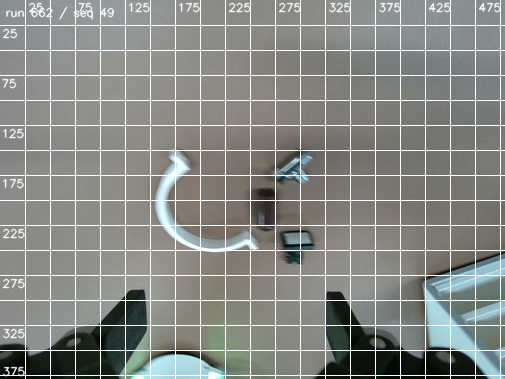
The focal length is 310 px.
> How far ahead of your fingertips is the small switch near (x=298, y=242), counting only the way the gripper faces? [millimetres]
328 mm
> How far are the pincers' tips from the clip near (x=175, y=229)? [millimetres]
327 mm
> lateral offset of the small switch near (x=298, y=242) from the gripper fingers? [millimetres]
80 mm right
